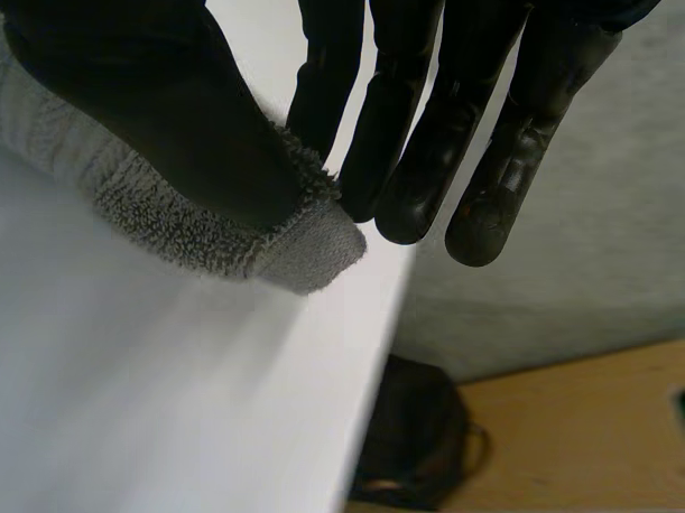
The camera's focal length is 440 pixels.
distant one of the spot at [169, 416], the dark bag seen at [417, 437]	the dark bag seen at [417, 437]
the dark bag seen at [417, 437] to the spot at [340, 345] straight line	67.0 centimetres
nearer the camera, the spot at [675, 278] or the spot at [92, 442]	the spot at [92, 442]
camera-to-spot at [340, 345] distance	29.5 centimetres
camera range to the spot at [96, 315]	18.8 centimetres
